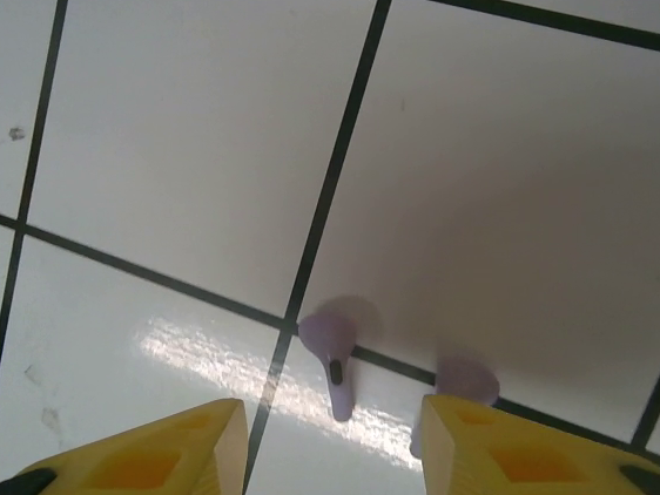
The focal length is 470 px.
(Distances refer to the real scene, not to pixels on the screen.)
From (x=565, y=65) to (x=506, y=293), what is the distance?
0.060 metres

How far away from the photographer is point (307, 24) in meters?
0.130

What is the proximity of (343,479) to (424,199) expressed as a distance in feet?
0.287

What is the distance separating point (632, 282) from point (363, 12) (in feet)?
0.329

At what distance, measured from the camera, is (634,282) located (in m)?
0.119

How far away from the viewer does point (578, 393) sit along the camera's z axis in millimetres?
124

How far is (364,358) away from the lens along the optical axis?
0.135m

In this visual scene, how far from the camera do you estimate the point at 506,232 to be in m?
0.124

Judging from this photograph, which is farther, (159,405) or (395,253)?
(159,405)

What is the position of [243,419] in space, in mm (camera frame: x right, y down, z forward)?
(-17, 33, 90)

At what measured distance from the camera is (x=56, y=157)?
150mm

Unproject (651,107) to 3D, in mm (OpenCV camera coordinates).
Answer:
(79, -35, 114)

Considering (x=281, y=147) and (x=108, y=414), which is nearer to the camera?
(x=281, y=147)

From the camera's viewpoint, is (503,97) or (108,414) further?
(108,414)

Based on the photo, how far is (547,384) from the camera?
0.126 m

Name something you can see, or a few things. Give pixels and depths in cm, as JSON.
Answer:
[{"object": "lavender earbud", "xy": [334, 365], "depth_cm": 12.3}, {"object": "floor", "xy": [181, 141], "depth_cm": 14.1}]

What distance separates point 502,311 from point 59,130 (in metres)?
0.148

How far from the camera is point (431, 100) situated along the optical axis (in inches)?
4.91
